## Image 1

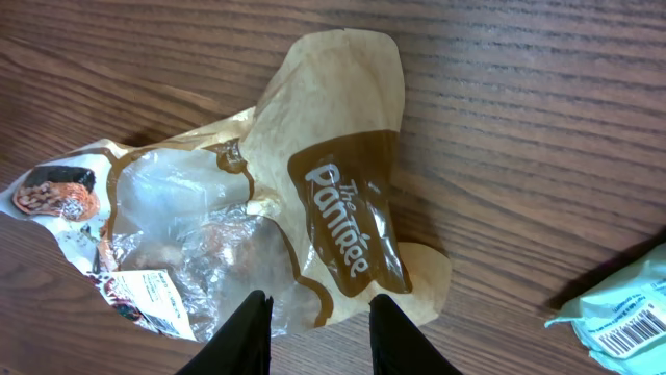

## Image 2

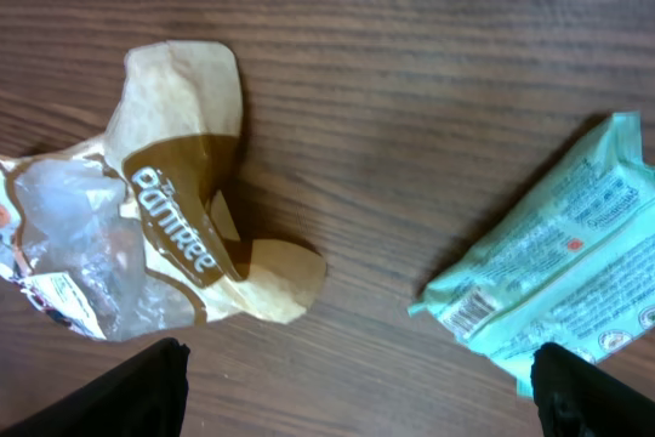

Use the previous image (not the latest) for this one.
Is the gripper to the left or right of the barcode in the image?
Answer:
left
